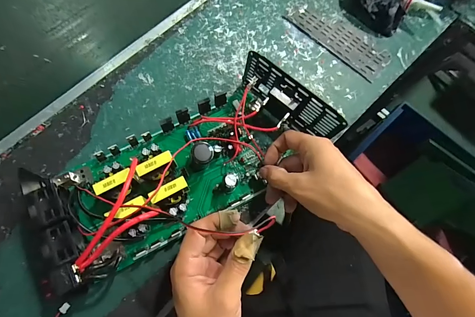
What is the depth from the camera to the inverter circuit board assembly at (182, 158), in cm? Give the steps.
Edges: (40, 257), (333, 108)
Physical span across the view ≈ 35.7 cm
Span in pixels = √((333 - 40)² + (257 - 108)²) = 329 px
Focal length ≈ 270 px
Depth = focal length · physical span / span in pixels = 270 · 35.7 / 329 = 29.3 cm
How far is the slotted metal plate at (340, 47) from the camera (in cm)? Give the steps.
Edges: (300, 9), (381, 70)
Physical span across the view ≈ 14.4 cm
Span in pixels = √((381 - 300)² + (70 - 9)²) = 101 px
Depth = focal length · physical span / span in pixels = 270 · 14.4 / 101 = 38.5 cm
